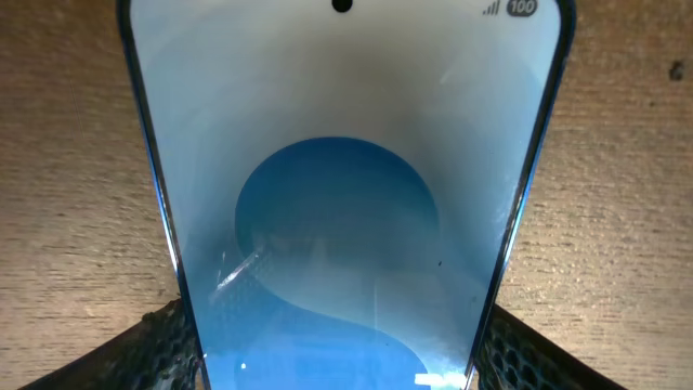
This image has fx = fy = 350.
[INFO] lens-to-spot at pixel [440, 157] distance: 66 mm
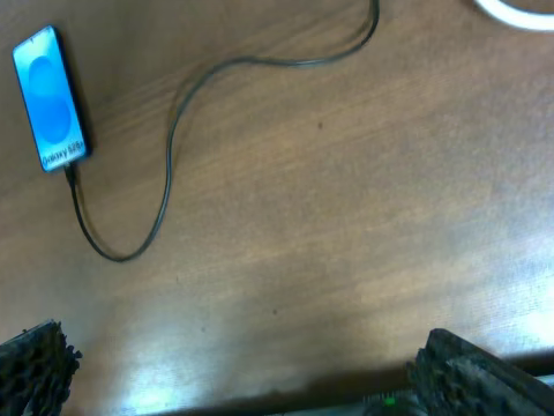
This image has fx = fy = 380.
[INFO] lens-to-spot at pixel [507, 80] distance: 308 mm
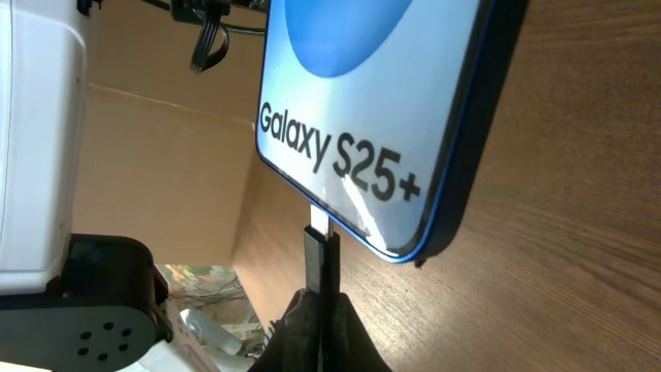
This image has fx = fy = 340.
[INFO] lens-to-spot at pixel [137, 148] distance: 746 mm
